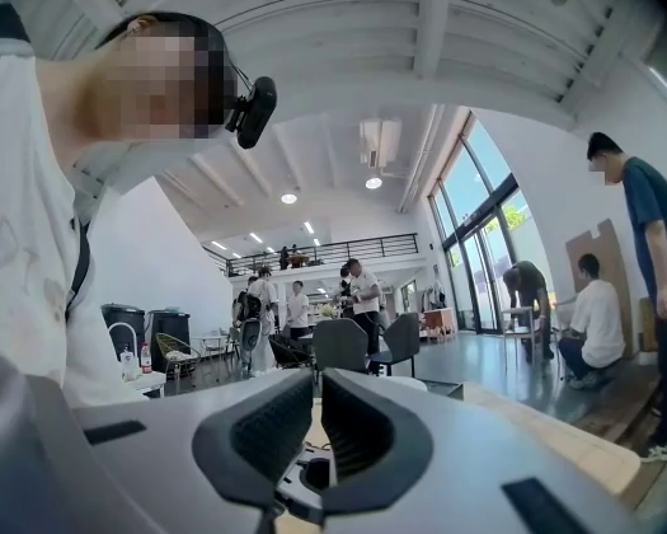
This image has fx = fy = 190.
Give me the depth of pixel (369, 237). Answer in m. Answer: Approximately 6.499 metres.
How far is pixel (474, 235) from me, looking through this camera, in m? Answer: Approximately 3.955 metres.
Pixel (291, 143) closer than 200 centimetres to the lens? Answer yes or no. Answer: No.
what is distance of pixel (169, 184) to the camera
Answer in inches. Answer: Approximately 180.7 inches.
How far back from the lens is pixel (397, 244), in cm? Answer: Approximately 650.5 centimetres.
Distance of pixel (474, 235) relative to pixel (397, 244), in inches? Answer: Approximately 109.0 inches.
